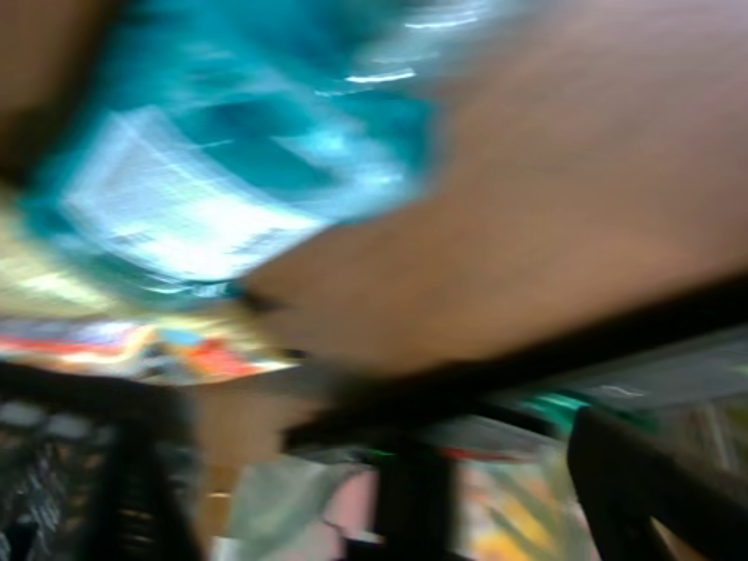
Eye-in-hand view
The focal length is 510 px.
1. Which way is the white label at (172, 212) from the gripper, left or right?
Left.
2. tell me up or down in the wrist image to point at the white label at (172, 212)
Nudge it up.
3. How far forward, along the gripper's axis, is the white label at (172, 212) from the tips of the jaws?
Around 6.4 centimetres to go.
